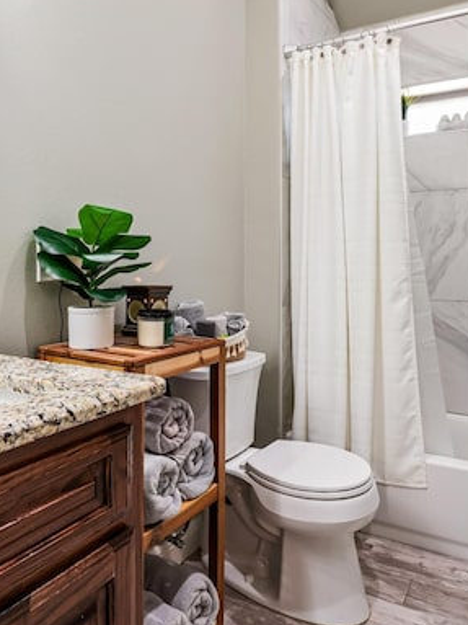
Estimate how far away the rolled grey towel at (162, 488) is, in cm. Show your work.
Edges: (148, 452), (151, 525)
Physical size ~ 17.5 cm
Apparent size = sqrt((151 - 148)**2 + (525 - 452)**2) = 73 px
Focal length ~ 500 px
Distance = focal length * physical size / apparent size = 500 * 17.5 / 73 = 119.9 cm
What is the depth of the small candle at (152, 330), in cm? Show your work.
Edges: (155, 309), (155, 348)
Physical size ~ 10.1 cm
Apparent size = 348 - 309 = 39 px
Distance = focal length * physical size / apparent size = 500 * 10.1 / 39 = 129.5 cm
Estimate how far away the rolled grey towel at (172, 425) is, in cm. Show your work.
Edges: (167, 395), (167, 455)
Physical size ~ 15.4 cm
Apparent size = 455 - 395 = 60 px
Distance = focal length * physical size / apparent size = 500 * 15.4 / 60 = 128.3 cm
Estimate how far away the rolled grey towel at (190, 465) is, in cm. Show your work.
Edges: (192, 432), (205, 490)
Physical size ~ 16.2 cm
Apparent size = sqrt((205 - 192)**2 + (490 - 432)**2) = 59 px
Distance = focal length * physical size / apparent size = 500 * 16.2 / 59 = 137.3 cm
